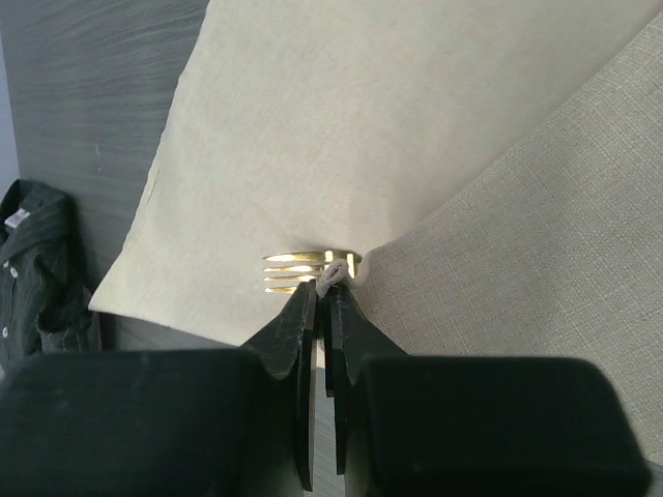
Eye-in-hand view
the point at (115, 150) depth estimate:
35 centimeters.
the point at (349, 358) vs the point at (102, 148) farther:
The point at (102, 148).
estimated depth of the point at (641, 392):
14 centimeters.
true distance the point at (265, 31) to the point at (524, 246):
17 centimeters.
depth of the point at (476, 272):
16 centimeters.
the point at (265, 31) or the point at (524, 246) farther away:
The point at (265, 31).
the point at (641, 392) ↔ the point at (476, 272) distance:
7 centimeters.
